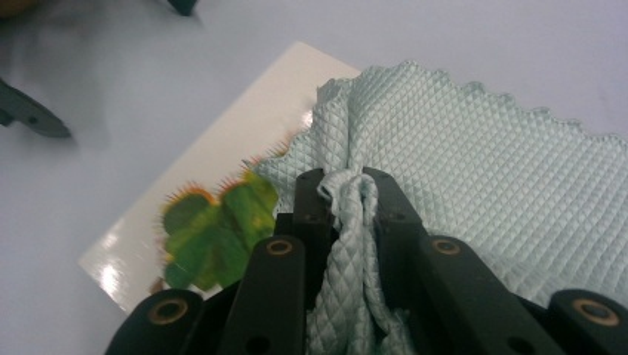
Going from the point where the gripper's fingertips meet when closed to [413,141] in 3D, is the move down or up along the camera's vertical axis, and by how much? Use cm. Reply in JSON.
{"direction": "up", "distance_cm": 1.9}

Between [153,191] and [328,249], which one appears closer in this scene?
[328,249]

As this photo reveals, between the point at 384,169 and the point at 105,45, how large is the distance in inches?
7.08

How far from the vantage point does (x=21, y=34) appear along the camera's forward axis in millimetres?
194

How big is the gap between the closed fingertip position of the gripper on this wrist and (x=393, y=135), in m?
0.029

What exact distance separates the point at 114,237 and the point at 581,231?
15.1cm

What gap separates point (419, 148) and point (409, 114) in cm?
1.6

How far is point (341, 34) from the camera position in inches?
6.84

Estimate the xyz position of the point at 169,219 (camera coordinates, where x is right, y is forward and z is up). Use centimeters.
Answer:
(-5.3, 11.7, -1.6)

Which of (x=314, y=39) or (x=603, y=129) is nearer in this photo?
(x=603, y=129)

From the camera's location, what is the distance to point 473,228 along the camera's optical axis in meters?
0.095

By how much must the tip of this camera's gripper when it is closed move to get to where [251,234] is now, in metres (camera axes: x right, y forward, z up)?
(-0.031, 0.000, -0.014)

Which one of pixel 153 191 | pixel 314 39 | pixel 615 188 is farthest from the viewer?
pixel 314 39

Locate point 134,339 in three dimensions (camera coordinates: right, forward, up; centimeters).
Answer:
(-2.8, 4.9, -2.5)

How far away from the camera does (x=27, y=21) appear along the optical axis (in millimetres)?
199

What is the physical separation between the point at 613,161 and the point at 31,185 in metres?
0.230

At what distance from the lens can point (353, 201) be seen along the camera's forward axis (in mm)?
82

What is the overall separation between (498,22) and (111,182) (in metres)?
0.209

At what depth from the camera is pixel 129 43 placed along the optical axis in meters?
0.184

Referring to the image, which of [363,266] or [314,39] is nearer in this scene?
[363,266]

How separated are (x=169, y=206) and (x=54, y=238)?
0.060m

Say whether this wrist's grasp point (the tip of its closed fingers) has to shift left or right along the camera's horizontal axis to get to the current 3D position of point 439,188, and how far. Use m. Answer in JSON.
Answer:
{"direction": "right", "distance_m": 0.031}

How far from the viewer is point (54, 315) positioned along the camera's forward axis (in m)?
0.121

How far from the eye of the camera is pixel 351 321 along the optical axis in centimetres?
7.2

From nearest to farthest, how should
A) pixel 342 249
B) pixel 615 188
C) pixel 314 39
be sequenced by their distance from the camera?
pixel 342 249 < pixel 615 188 < pixel 314 39

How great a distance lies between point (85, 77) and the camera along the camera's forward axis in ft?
0.573

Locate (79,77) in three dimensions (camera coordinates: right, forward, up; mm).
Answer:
(-128, 175, 55)
